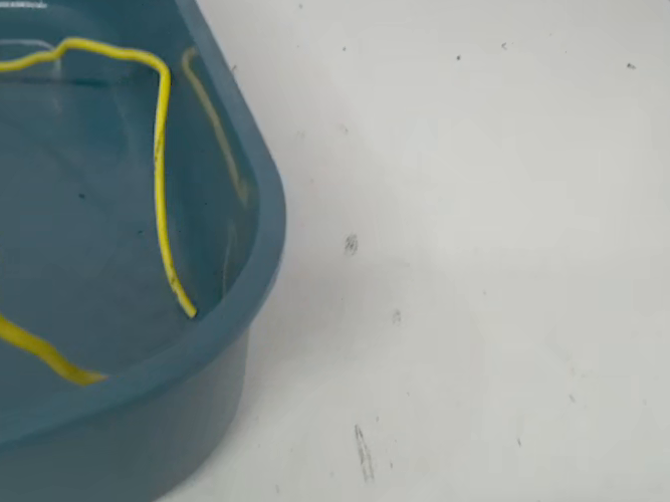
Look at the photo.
Which is nearer to the camera, would you say: the surface at (266, 478) or the surface at (331, 273)?
A: the surface at (331, 273)
B: the surface at (266, 478)
B: the surface at (266, 478)
Estimate how far from the lens the surface at (560, 35) is.
A: 40 cm
B: 113 cm
C: 80 cm
D: 56 cm
A: 40 cm
the depth at the surface at (345, 454)?
A: 40 cm
B: 10 cm
C: 20 cm
C: 20 cm
Which lies at a shorter distance from the camera: the surface at (40, 88) or the surface at (206, 488)?
A: the surface at (40, 88)
B: the surface at (206, 488)
B: the surface at (206, 488)
Distance of the surface at (312, 328) from the lens?
A: 48 cm
B: 11 cm
C: 5 cm
D: 23 cm
D: 23 cm
